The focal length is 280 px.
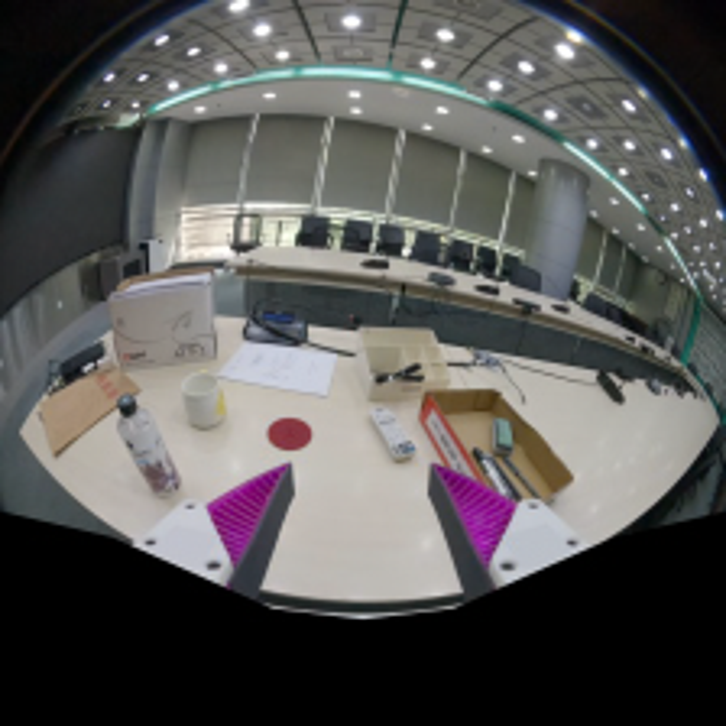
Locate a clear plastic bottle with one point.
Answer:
(147, 448)

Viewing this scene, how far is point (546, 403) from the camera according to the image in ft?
2.571

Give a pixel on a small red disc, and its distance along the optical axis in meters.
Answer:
(290, 432), 0.549 meters

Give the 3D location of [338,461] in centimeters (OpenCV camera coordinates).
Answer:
(-4.9, 18.7, 50.4)

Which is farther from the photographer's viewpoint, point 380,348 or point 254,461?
point 380,348

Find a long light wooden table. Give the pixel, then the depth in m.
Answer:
(341,559), 0.335 m

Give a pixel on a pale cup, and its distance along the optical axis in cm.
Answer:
(205, 400), 47.6 cm

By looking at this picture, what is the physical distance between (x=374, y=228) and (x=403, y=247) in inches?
26.44

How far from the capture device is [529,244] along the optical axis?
3.846 meters

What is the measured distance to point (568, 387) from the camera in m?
0.912

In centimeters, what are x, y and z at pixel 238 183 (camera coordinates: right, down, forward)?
(-228.7, -322.2, 397.1)

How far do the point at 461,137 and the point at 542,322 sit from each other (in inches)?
159.23

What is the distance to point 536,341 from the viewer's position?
252.5 cm

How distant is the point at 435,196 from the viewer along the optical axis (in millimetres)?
4745

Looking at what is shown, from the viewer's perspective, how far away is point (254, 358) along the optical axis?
0.761m

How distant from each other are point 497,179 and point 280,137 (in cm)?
447.1

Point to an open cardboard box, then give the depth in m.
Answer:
(468, 419), 0.668 m

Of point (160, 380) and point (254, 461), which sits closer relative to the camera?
point (254, 461)

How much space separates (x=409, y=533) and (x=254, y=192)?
17.808ft

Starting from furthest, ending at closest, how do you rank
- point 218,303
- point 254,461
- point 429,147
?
point 429,147 → point 218,303 → point 254,461

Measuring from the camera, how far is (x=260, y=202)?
14.051 ft

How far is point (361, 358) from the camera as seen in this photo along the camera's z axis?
727 millimetres
